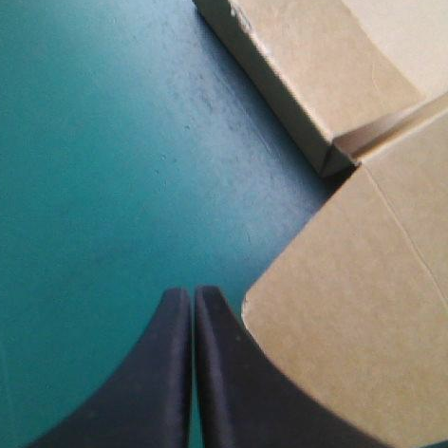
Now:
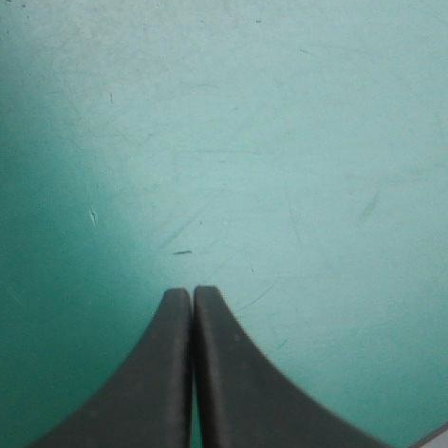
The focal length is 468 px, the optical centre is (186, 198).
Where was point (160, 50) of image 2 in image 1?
[287, 197]
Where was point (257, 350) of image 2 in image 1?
on the gripper
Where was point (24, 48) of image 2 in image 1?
[180, 199]
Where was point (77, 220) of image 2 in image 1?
hidden
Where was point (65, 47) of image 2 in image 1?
[211, 197]
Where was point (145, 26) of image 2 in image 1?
[273, 176]
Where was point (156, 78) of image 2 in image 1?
[284, 221]
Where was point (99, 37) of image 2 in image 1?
[236, 187]
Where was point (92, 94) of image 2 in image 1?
[235, 236]
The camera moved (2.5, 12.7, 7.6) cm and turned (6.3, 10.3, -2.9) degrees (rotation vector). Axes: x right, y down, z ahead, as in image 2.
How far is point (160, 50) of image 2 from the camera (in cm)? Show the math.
Match in image 1: (287, 197)
Lens distortion: small
Without the rotation = (287, 197) rotated by (-6.3, -10.3, 2.9) degrees = (200, 251)
Parallax in y = 251 - 50 = 201 px
Pixels from centre = 251 - 198 = 53 px
Depth = (focal length × move down - pixels from centre × move ahead) / parallax = (468 × 12.7 - 53 × 7.6) / 201 = (5943.6 - 402.8) / 201 = 5540.8 / 201 = 27.6 cm
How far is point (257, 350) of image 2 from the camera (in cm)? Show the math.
Match in image 1: it moves with the camera, so can't triangulate
Estimated depth ≈ 8.6 cm
